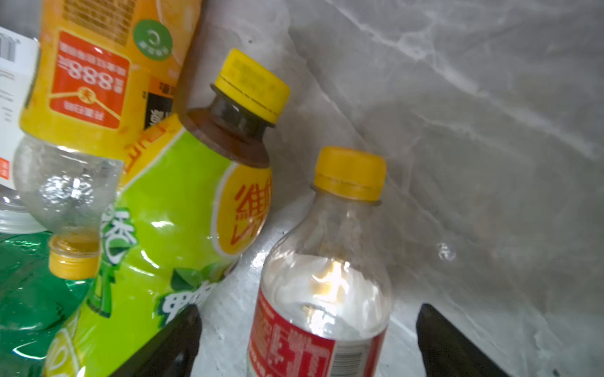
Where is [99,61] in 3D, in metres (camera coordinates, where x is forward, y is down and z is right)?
(0.104, -0.053, -0.089)

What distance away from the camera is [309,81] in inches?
5.24

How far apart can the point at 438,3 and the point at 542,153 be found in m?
0.08

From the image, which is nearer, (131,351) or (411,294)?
(131,351)

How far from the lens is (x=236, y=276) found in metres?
0.16

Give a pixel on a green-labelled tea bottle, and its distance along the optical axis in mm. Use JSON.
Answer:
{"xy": [161, 230], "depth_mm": 91}

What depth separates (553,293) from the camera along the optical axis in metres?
0.11

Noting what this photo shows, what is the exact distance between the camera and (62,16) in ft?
0.32

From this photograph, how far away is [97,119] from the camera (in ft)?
0.36

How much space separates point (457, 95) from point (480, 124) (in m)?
0.02

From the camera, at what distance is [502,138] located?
0.11m

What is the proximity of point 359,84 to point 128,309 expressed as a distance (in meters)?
0.15

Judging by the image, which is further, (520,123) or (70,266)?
(70,266)

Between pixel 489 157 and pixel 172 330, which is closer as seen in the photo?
pixel 172 330

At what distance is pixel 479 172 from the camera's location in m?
0.12

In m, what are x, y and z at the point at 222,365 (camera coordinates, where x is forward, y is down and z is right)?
(0.176, 0.123, -0.059)

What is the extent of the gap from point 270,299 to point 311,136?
0.278 feet

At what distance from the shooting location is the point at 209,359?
178mm
